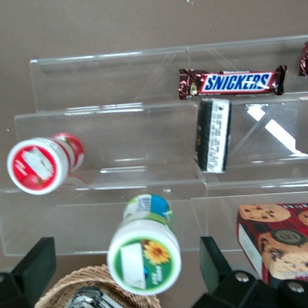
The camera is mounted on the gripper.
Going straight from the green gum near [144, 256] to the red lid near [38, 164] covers 134 millimetres.
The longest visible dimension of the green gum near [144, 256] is 94 millimetres.
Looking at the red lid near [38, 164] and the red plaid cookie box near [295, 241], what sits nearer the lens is the red plaid cookie box.
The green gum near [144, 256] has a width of 51 millimetres.
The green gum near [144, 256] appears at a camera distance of 180 millimetres.
